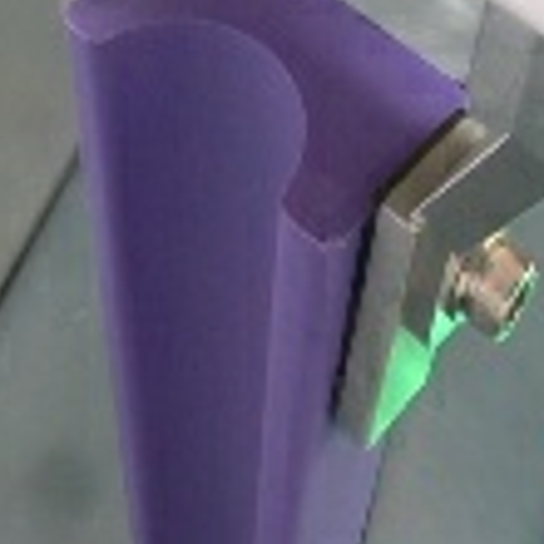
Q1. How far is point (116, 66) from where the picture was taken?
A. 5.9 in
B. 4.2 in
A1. A

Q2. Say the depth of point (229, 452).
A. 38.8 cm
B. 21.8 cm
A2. B

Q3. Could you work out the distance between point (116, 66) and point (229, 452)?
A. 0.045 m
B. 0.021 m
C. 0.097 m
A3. C

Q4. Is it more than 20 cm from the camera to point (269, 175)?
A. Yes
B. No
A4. B

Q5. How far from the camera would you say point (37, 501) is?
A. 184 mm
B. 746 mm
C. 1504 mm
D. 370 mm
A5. D

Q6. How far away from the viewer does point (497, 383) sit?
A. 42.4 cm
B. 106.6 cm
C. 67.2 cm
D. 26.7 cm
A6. A

